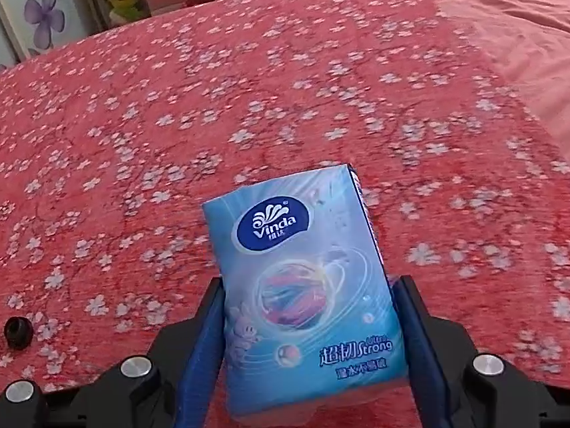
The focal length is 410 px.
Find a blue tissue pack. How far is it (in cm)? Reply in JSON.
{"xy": [307, 285], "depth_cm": 10.6}
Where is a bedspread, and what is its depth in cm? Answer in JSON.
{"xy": [114, 125], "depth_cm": 25.4}
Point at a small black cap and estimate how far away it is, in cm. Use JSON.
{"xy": [18, 332], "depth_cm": 14.4}
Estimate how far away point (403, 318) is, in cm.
10.1
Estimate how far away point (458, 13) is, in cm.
87.0
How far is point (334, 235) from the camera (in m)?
0.11
